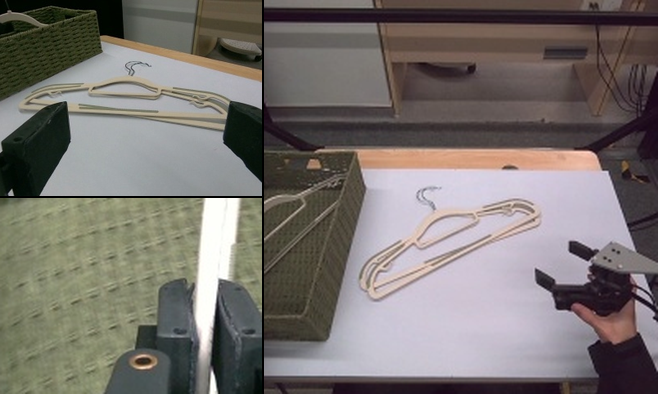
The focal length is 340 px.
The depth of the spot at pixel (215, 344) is 9 cm.
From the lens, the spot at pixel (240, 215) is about 26 cm away.
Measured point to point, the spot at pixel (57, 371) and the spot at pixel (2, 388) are 3 cm apart.
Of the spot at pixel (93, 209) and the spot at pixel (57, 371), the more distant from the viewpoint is the spot at pixel (93, 209).
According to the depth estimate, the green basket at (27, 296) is 24 cm from the camera.
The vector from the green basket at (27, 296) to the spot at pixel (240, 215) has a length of 17 cm.
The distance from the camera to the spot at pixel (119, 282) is 24 cm.
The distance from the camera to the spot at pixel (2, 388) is 21 cm.
